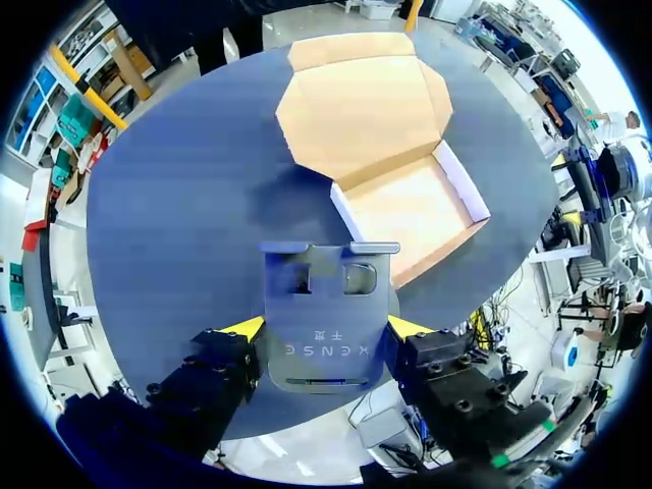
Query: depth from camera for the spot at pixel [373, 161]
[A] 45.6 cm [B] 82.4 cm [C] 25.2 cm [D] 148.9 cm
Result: [C] 25.2 cm
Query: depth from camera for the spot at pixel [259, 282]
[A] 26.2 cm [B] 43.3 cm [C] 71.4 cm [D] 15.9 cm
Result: [A] 26.2 cm
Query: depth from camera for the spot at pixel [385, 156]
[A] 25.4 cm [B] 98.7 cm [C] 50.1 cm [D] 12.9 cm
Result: [A] 25.4 cm
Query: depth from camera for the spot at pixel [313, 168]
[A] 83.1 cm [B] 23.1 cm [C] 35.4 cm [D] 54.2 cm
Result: [B] 23.1 cm
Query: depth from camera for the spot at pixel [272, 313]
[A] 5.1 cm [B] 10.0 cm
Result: [B] 10.0 cm
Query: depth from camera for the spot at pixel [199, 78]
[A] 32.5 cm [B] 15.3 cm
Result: [A] 32.5 cm
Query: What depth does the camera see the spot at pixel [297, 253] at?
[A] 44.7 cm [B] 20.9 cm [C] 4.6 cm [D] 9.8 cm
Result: [D] 9.8 cm
